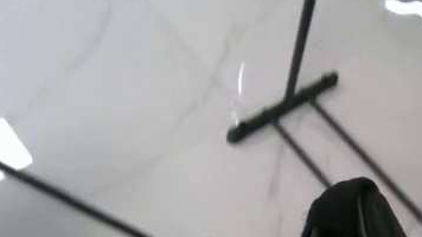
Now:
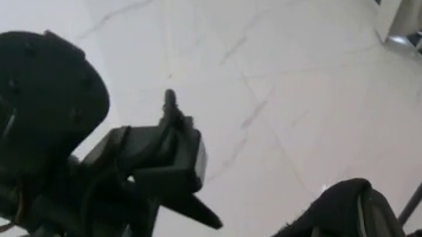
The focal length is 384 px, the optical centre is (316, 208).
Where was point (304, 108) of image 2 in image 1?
out of view
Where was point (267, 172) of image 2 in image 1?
[146, 44]
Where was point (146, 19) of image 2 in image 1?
out of view
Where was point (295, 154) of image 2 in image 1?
[175, 18]
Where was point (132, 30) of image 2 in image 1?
out of view
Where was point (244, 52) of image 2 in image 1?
out of view
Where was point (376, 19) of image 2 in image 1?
out of view
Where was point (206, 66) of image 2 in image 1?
out of view
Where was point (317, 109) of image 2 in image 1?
out of view
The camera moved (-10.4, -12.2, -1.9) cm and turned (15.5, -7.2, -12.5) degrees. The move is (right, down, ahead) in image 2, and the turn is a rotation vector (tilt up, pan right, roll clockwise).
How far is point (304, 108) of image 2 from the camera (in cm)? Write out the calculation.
Match in image 1: out of view, so can't triangulate
Depth by eye ≈ 147.7 cm
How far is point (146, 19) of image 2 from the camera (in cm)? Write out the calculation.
Match in image 1: out of view, so can't triangulate
Depth by eye ≈ 155.4 cm
